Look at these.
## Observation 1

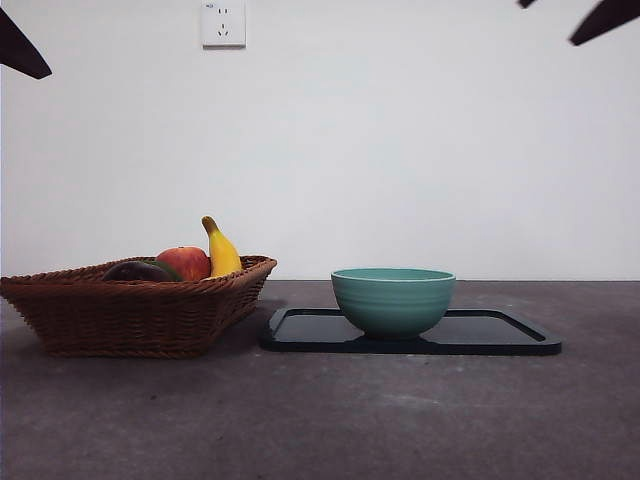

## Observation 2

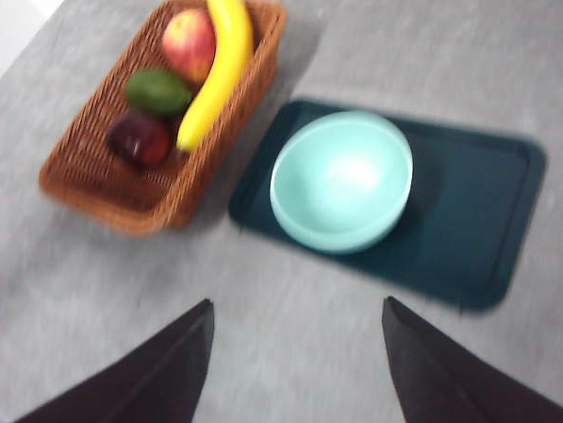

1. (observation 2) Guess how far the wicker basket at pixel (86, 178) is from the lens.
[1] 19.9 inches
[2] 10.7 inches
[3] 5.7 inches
[1] 19.9 inches
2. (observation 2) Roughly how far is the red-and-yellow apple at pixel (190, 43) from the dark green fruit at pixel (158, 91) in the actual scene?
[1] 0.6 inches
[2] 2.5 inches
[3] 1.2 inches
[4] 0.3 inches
[2] 2.5 inches
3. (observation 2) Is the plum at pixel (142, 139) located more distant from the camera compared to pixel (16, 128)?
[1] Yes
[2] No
[2] No
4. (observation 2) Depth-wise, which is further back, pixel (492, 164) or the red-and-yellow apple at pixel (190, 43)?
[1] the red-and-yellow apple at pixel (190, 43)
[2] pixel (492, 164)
[1] the red-and-yellow apple at pixel (190, 43)
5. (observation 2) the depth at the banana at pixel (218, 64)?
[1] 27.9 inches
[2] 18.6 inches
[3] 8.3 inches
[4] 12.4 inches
[2] 18.6 inches
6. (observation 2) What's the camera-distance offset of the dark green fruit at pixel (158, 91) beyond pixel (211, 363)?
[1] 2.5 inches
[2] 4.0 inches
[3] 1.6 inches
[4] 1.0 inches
[2] 4.0 inches
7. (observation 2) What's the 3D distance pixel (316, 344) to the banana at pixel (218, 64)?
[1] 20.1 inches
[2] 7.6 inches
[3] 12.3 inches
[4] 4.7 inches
[3] 12.3 inches
